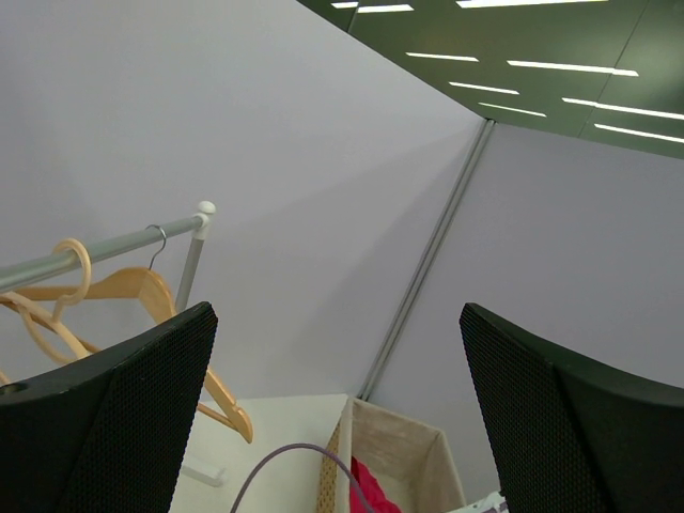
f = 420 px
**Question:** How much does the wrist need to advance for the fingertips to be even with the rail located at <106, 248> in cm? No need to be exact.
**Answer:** about 22 centimeters

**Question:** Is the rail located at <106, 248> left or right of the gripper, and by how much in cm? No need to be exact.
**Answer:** left by 26 centimeters

